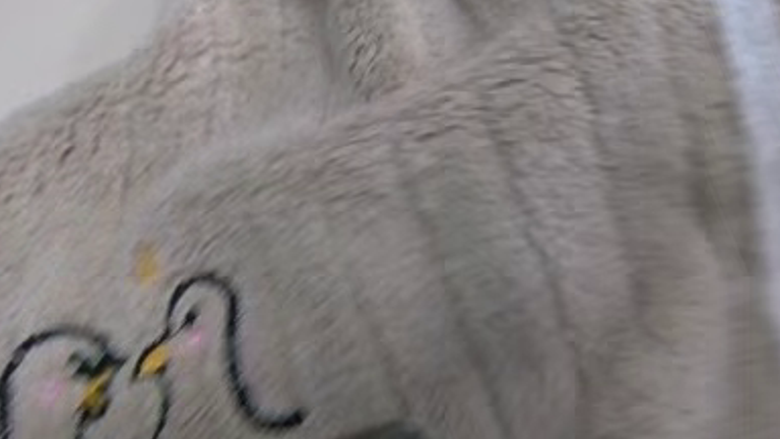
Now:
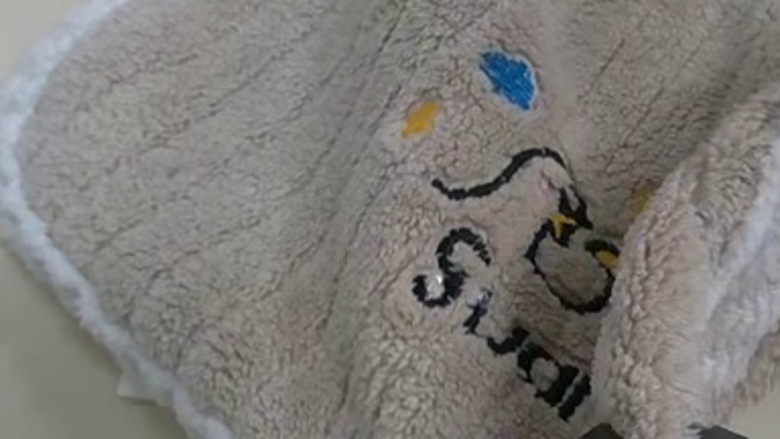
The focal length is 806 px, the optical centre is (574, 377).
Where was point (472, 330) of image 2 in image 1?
moved
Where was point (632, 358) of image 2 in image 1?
moved
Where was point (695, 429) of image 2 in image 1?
moved
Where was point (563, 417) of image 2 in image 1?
moved
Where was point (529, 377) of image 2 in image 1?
moved
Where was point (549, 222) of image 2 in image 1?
moved
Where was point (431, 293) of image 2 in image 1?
moved
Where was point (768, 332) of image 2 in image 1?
moved
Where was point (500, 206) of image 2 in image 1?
moved
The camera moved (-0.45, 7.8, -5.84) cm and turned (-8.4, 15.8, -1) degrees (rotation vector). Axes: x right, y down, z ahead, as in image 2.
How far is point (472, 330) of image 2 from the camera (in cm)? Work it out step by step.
In image 1: it moved, so can't triangulate
Estimated depth ≈ 11.0 cm
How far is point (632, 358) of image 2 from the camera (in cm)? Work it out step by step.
In image 1: it moved, so can't triangulate
Estimated depth ≈ 8.8 cm
